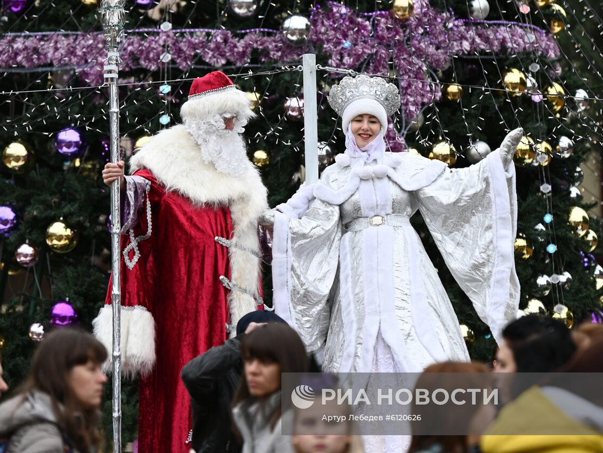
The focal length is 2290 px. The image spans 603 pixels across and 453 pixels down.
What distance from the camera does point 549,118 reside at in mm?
16644

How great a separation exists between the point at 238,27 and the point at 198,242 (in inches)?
159

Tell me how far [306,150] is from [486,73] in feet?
12.3

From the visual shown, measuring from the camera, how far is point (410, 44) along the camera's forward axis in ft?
52.2

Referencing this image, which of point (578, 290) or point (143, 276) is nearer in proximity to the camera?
point (143, 276)

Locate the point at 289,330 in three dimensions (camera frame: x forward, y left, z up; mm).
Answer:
(7543, 41, -343)

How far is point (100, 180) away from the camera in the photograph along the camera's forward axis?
16527 mm

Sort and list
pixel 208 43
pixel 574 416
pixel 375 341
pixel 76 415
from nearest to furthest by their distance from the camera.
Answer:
1. pixel 574 416
2. pixel 76 415
3. pixel 375 341
4. pixel 208 43

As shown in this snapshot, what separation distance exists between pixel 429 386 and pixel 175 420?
18.4 ft

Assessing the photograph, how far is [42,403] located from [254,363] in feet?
2.80

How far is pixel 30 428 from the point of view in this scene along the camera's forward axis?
22.0ft

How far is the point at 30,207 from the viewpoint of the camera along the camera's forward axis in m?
15.6

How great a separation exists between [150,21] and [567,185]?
11.0 ft

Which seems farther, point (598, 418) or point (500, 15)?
point (500, 15)

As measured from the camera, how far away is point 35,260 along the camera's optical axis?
15.8 m

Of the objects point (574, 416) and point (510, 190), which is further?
point (510, 190)

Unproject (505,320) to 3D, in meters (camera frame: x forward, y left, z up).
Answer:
(12.07, -1.07, -0.49)

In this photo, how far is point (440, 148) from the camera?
15541 mm

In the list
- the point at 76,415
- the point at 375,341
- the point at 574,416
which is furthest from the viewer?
the point at 375,341

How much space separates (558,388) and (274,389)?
4.86ft

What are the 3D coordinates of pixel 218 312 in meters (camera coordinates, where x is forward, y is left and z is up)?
(12.27, 0.44, -0.46)

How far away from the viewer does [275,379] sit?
24.3 ft

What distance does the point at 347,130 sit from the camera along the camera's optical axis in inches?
499
